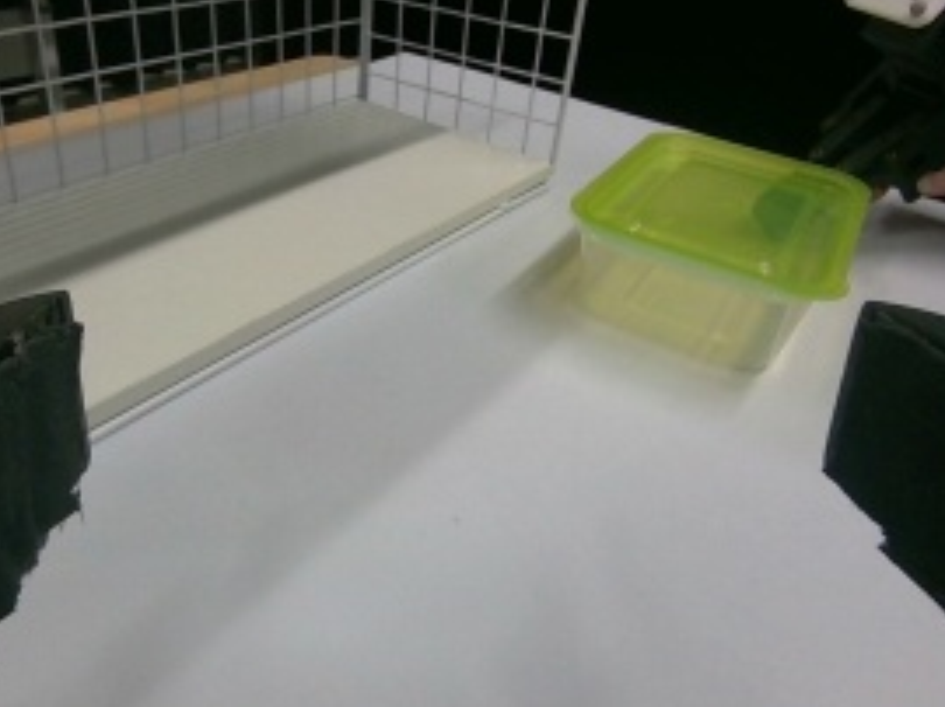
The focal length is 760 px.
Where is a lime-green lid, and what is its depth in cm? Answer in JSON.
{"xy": [736, 211], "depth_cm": 35.5}
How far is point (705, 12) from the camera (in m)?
0.653
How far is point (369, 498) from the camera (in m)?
0.244
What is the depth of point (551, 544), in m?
0.234
